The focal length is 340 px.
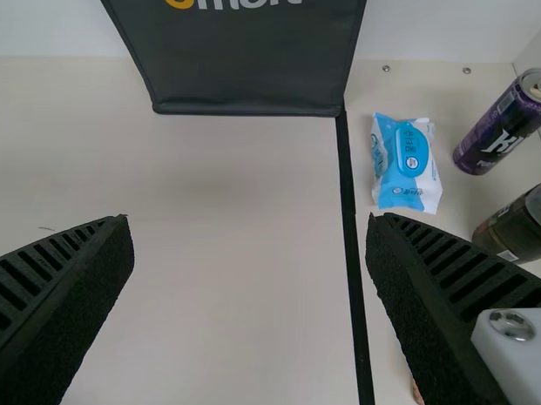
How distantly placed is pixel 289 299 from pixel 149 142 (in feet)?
1.018

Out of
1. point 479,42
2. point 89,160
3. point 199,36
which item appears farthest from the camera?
point 479,42

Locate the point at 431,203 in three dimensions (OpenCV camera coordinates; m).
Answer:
(0.214, 0.001, 0.451)

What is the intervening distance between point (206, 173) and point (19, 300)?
429mm

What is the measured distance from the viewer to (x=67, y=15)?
52.5 centimetres

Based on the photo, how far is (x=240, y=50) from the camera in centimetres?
43.6

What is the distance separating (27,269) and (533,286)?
11.6 cm

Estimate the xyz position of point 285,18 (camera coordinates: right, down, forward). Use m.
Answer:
(0.017, -0.213, 0.394)

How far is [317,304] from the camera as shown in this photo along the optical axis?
42.2 cm

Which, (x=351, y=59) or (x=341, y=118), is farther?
(x=341, y=118)

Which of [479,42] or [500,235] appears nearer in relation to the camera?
[500,235]

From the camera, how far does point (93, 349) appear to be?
0.397m

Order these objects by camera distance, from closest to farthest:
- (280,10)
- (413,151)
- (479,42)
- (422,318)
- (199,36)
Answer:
(422,318) < (280,10) < (199,36) < (413,151) < (479,42)

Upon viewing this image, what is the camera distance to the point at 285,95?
50.8 centimetres

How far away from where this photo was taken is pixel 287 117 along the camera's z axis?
0.540m

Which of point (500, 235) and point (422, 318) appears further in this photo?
point (500, 235)

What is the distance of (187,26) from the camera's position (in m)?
0.405

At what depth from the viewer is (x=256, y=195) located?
19.04 inches

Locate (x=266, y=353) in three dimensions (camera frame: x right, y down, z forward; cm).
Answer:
(-0.5, 17.6, 39.9)

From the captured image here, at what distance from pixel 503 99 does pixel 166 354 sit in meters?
0.496

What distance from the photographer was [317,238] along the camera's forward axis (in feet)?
1.501

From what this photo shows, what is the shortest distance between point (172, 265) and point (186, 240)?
0.037 metres

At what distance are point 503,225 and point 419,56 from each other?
0.347 m
